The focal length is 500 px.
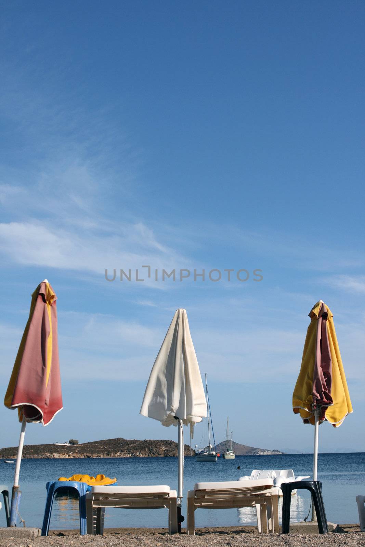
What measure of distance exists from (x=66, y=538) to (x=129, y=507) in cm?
70

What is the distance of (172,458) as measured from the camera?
78.9m

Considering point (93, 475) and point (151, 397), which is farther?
point (93, 475)

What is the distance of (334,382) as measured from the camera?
595 cm

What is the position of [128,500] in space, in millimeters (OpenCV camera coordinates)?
(-532, 2237, 4887)

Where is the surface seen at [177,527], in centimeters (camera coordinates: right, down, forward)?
(-5, 255, 498)

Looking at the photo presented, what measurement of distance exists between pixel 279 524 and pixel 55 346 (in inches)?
189

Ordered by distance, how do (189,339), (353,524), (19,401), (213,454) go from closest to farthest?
(19,401), (189,339), (353,524), (213,454)

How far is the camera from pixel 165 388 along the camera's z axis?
5.67 m

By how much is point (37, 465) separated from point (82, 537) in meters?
58.3

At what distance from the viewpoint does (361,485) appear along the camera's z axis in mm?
19859

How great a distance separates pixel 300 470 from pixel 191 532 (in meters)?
37.5

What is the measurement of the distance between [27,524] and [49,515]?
3872 mm

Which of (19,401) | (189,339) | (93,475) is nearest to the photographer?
(19,401)

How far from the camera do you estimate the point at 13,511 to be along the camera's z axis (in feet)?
15.6

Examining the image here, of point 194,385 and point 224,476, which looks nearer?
point 194,385

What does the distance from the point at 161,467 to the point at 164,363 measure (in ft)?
146

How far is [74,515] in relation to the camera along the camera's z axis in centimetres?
982

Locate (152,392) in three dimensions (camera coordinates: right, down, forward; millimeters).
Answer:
(-339, 1364, 5664)

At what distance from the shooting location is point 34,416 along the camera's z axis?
511cm

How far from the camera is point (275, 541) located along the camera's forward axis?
4320 mm

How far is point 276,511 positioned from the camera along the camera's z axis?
17.5 ft

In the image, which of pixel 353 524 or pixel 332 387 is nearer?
pixel 332 387
